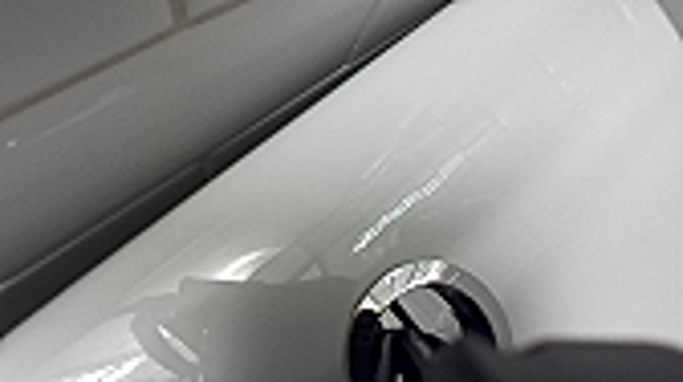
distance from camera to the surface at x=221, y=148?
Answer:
roughly 16.3 centimeters
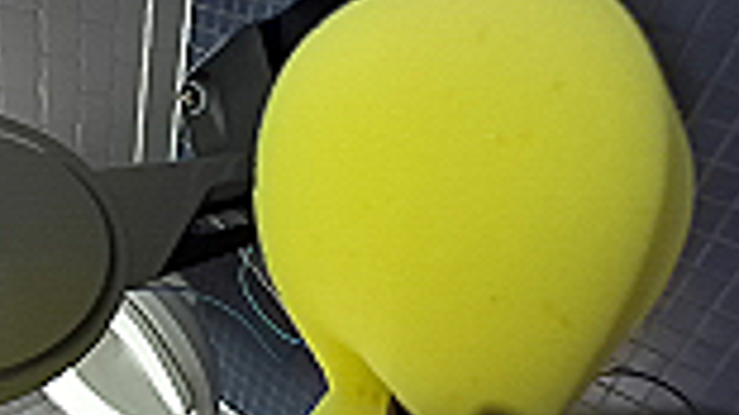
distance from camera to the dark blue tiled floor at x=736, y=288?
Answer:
roughly 64.5 centimeters
